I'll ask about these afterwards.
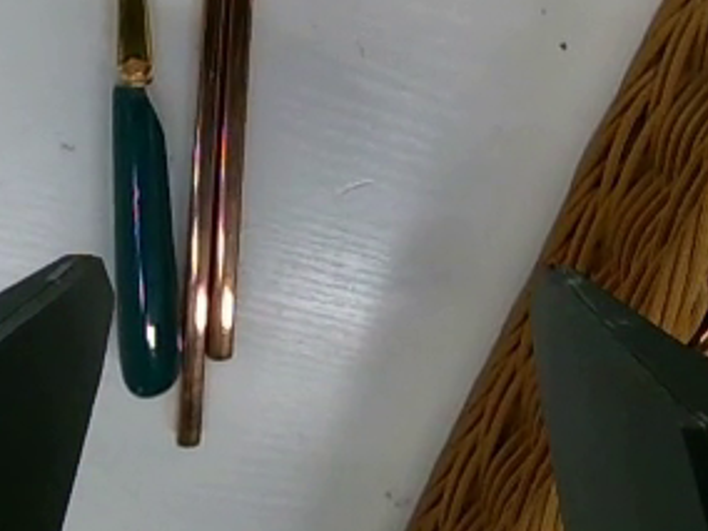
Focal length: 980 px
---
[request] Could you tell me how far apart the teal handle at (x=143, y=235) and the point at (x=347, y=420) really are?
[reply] 88mm
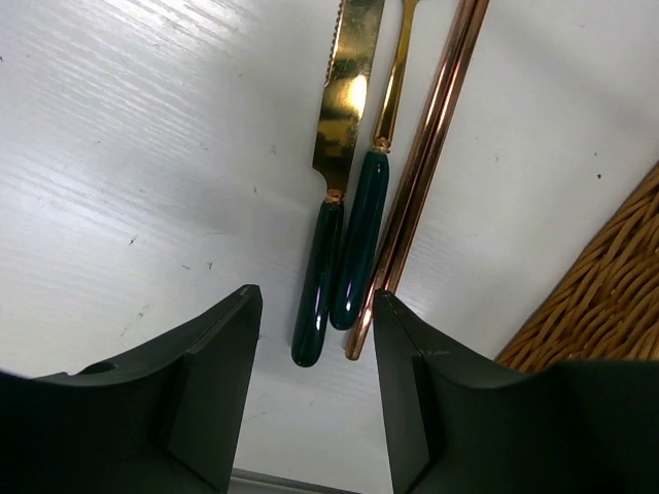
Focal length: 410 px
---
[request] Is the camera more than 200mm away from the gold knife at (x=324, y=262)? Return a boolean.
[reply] false
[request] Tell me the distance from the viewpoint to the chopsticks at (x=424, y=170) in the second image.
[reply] 167mm
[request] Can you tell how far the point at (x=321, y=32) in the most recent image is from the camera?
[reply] 142mm
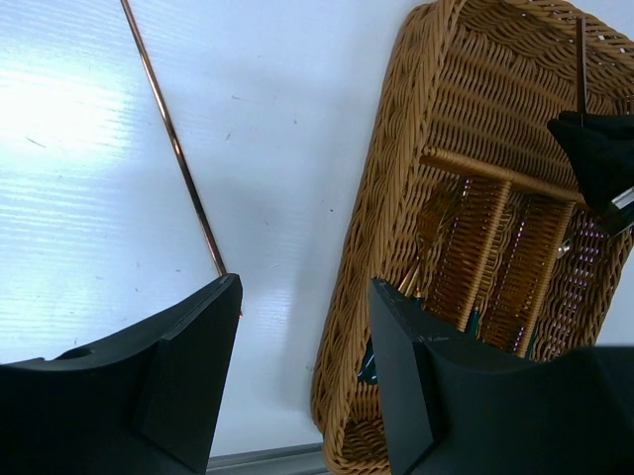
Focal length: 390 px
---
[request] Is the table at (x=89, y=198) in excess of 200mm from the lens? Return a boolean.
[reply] true
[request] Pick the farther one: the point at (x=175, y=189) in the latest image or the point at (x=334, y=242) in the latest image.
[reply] the point at (x=334, y=242) in the latest image
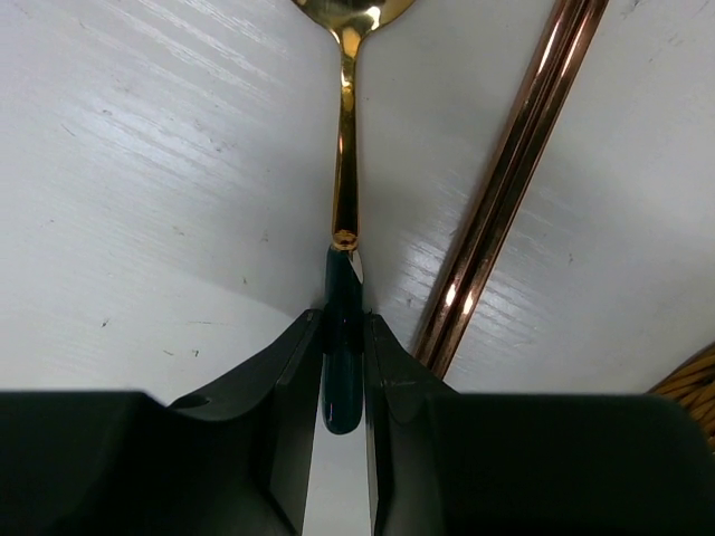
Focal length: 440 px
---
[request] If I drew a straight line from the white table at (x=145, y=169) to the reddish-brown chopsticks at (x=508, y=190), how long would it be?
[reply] 101mm
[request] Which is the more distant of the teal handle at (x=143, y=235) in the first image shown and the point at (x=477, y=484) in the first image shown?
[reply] the point at (x=477, y=484) in the first image shown
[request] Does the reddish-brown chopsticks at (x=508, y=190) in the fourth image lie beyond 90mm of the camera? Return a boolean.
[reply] true
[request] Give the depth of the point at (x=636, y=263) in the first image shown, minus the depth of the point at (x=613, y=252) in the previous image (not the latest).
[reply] -152mm
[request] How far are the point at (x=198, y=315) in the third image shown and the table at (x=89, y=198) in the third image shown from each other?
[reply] 192mm
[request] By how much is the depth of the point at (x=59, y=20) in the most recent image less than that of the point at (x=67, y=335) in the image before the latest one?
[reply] 164mm
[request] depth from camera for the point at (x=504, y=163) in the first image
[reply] 260mm
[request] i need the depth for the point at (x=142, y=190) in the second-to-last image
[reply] 259mm
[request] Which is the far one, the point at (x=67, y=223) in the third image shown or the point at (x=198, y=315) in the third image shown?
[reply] the point at (x=67, y=223) in the third image shown
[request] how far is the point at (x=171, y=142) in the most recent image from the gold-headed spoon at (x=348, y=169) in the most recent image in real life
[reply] 47mm
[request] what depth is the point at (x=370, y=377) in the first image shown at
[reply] 280mm
